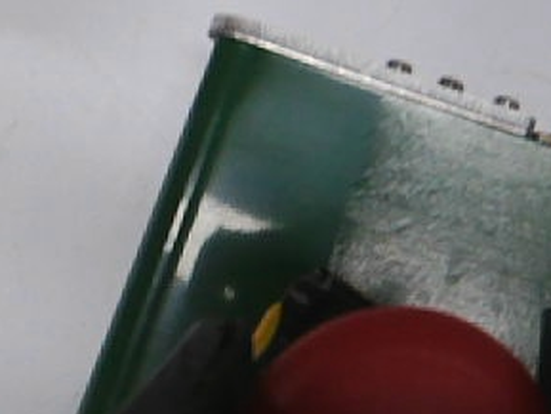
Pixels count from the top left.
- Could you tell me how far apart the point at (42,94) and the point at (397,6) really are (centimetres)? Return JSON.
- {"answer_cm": 11.1}
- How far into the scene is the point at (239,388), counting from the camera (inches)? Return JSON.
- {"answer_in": 4.6}
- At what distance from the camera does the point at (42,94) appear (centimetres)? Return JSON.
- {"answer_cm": 28.9}
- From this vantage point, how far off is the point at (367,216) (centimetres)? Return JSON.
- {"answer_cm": 21.7}
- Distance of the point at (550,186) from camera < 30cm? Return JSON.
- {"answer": true}
